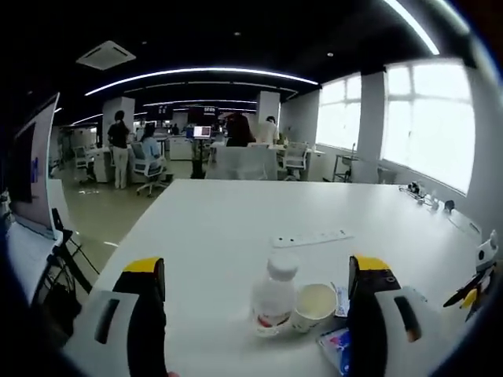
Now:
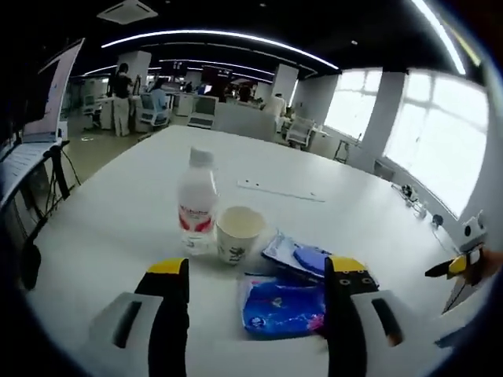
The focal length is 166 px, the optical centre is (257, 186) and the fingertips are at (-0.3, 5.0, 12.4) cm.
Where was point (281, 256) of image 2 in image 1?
[346, 310]
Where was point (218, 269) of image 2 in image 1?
[293, 340]
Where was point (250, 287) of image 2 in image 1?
[339, 349]
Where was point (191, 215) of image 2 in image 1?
[275, 319]
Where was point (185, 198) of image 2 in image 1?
[269, 308]
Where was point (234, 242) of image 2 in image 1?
[315, 321]
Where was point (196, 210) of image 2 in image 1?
[281, 314]
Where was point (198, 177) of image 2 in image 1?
[283, 290]
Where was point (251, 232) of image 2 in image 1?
[328, 308]
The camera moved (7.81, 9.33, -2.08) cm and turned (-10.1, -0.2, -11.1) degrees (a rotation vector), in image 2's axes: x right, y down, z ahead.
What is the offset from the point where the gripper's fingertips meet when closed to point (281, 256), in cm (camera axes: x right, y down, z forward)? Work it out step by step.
Same point in image 1: (346, 310)
Lens distortion: too large to triangulate
Estimated depth ≈ 25.8 cm
Right of the camera ≈ 4.0 cm
Down from the camera ≈ 11.8 cm
Offset = (right, down, depth) − fingertips = (4.0, 11.8, 25.8) − (-0.3, 5.0, 12.4) = (4.3, 6.8, 13.4) cm
Between the fingers? no
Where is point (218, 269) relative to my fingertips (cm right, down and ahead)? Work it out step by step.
Same point in image 1: (293, 340)
Lens distortion: too large to triangulate
Estimated depth ≈ 23.6 cm
Right of the camera ≈ -6.2 cm
Down from the camera ≈ 13.4 cm
Offset = (right, down, depth) − fingertips = (-6.2, 13.4, 23.6) − (-0.3, 5.0, 12.4) = (-5.9, 8.4, 11.2) cm
Between the fingers? no
